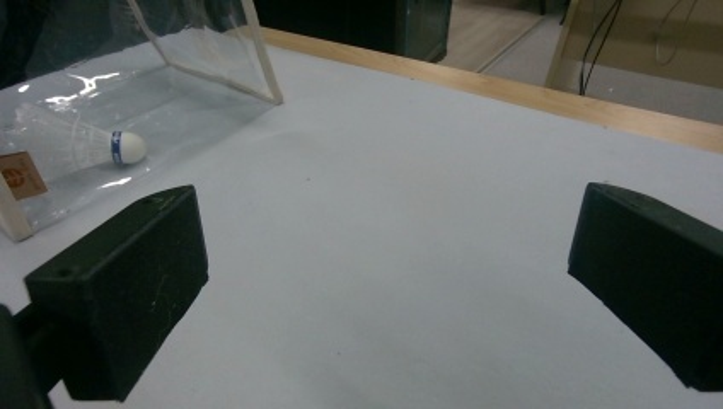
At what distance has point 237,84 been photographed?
0.411 m

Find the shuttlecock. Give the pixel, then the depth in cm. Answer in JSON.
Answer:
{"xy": [84, 145], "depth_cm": 32.6}

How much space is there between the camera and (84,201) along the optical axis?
0.933 feet

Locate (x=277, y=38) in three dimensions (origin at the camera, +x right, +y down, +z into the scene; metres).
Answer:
(-0.137, -0.271, 0.603)

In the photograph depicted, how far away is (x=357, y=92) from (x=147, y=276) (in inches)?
14.29

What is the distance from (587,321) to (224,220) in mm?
236

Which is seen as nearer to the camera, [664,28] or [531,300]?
[531,300]

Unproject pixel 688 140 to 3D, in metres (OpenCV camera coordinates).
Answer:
(0.311, -0.061, 0.350)

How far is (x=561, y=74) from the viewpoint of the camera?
4.599 ft

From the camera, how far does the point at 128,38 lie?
0.457 m

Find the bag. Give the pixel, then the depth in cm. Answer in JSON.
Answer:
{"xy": [205, 51], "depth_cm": 40.7}

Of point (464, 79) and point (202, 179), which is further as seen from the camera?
point (464, 79)

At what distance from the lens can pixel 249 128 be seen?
1.173 ft

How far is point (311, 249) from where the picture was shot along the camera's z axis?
0.796ft

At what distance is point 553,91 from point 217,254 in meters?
0.412

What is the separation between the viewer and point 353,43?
1474mm

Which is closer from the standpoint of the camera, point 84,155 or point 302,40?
point 84,155

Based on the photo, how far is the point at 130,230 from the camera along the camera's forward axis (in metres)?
0.067

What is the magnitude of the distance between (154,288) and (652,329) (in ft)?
0.313
